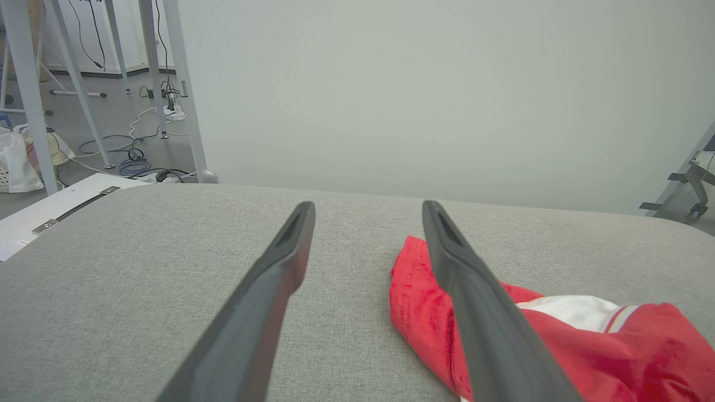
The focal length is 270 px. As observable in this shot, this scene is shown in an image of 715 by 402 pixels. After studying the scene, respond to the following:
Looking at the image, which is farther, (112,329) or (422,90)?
(422,90)

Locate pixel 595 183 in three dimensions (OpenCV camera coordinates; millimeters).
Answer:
(593, -19, 659)

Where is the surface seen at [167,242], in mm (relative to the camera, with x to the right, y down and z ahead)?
(-208, 57, 296)

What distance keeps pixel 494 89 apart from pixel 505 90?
2.4cm

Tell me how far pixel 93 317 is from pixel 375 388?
0.237 m

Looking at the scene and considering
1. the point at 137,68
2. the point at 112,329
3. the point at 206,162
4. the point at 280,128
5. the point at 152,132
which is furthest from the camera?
the point at 137,68

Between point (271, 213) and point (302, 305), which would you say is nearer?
point (302, 305)

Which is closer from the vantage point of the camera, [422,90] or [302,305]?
[302,305]

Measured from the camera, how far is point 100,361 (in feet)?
0.619

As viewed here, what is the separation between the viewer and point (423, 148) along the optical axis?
626mm

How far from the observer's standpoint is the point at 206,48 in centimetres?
53.2

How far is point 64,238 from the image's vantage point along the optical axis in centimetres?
29.8

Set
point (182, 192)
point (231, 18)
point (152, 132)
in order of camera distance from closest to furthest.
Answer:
point (182, 192)
point (231, 18)
point (152, 132)

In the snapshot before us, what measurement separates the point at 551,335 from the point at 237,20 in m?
0.641

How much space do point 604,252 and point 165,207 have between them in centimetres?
59.5

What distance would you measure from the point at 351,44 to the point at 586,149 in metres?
0.578

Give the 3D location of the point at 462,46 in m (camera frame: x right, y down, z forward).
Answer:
(0.201, -0.276, 0.513)

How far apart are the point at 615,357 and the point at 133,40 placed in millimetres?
3232

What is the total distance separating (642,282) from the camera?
0.313 meters

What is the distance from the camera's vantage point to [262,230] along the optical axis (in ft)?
1.066

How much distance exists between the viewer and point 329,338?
8.68 inches

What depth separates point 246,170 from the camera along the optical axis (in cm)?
67.5

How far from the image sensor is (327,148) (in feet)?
2.085
